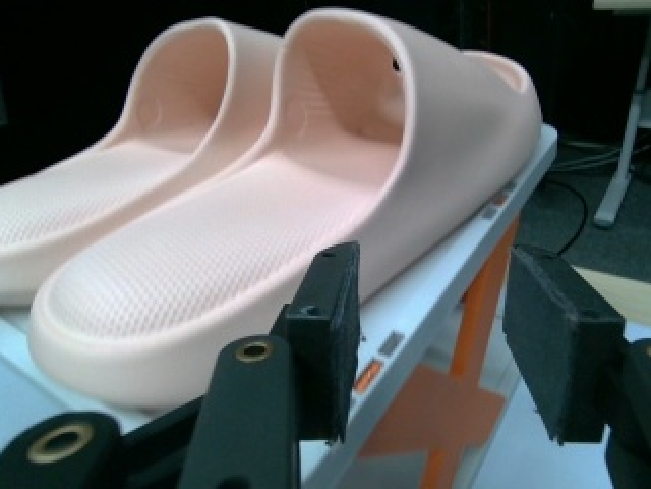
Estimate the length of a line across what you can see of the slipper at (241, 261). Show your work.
Actual size ≈ 17.6 cm
Edges: (104, 399), (454, 49)
Apparent size = sqrt((454 - 104)^2 + (399 - 49)^2) = 495 px
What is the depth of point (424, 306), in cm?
14.7
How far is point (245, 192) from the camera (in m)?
0.171
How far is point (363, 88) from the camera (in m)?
0.238
